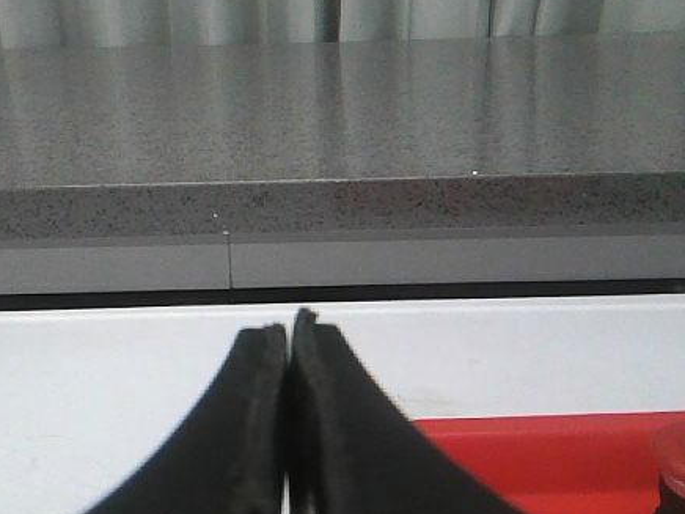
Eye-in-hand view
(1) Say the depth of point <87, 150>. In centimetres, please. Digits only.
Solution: 62.1
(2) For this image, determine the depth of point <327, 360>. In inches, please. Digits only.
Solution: 4.3
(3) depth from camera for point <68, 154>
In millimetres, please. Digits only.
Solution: 612
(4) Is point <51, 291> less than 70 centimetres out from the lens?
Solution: yes
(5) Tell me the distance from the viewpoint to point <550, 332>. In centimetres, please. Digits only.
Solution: 54.7
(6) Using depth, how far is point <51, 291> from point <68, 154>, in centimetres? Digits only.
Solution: 11.4
